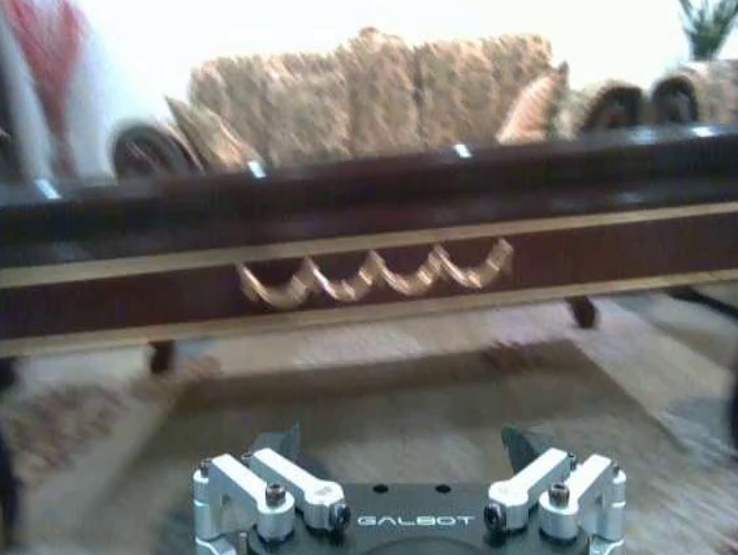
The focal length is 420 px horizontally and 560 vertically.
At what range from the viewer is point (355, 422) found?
108.7 centimetres

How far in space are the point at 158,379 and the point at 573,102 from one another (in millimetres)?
1858

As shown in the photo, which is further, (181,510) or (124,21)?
(124,21)

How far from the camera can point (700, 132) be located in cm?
66.9

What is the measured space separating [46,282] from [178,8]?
7.412ft

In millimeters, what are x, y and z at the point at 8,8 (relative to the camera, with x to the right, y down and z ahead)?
(-1916, -1069, 2333)

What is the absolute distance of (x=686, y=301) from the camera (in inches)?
62.10

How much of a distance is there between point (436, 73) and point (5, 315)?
2.093m

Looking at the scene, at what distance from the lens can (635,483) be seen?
2.613 feet

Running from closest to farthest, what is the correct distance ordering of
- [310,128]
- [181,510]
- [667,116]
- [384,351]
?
1. [181,510]
2. [384,351]
3. [667,116]
4. [310,128]

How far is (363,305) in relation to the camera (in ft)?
2.395

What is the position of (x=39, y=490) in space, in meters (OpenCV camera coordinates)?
(-0.752, 0.365, 0.964)

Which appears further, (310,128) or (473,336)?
(310,128)

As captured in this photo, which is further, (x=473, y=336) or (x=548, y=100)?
(x=548, y=100)

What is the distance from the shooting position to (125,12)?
2.540m

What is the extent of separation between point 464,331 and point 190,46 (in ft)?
6.943

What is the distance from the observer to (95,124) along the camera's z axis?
261.9 cm

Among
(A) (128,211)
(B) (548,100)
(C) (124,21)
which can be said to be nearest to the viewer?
(A) (128,211)

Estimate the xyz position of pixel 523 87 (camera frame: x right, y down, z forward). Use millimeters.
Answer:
(849, -776, 2304)

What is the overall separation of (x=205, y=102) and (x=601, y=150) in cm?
215.6

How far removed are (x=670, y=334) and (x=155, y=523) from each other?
1535 millimetres

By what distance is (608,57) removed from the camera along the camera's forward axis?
2.614 meters

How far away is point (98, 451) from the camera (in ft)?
3.553
